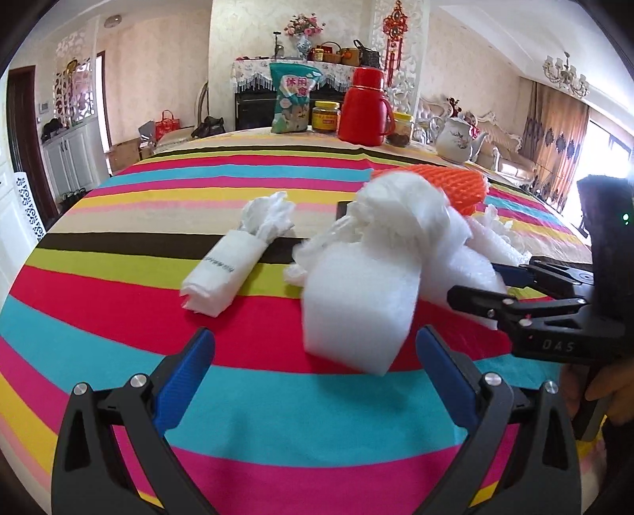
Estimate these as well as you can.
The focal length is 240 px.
Input: What distance separates pixel (404, 273) from the white foam block located at (356, 312)? Report lengths in m. Format: JSON
Output: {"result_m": 0.038}
Input: What distance separates the white teapot located at (455, 136) from the striped tablecloth located at (118, 329)? Report lengths in m. Format: JSON
Output: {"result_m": 0.846}
Input: What distance separates pixel (123, 134) from the red thermos located at (365, 106)? Report lengths in m. Format: JSON
Output: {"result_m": 4.134}
Input: What distance separates the snack bag located at (291, 99) from the crumpled white plastic bag located at (400, 206)? Report lengths in m. Format: JSON
Output: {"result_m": 0.654}
Input: What distance separates pixel (166, 277) from the paper sleeve located at (222, 273)? Report lengths in m. Format: JSON
Output: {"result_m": 0.077}
Input: What distance separates pixel (185, 441) from pixel (175, 335)? Report lengths in m. Format: JSON
Output: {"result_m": 0.083}
Input: Does the camera see the paper sleeve located at (222, 273) at a greater distance than the red thermos located at (365, 106)? Format: JSON
Output: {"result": false}
Input: depth of the white teapot located at (455, 136)
Report lengths in m. Format: JSON
Output: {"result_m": 0.580}
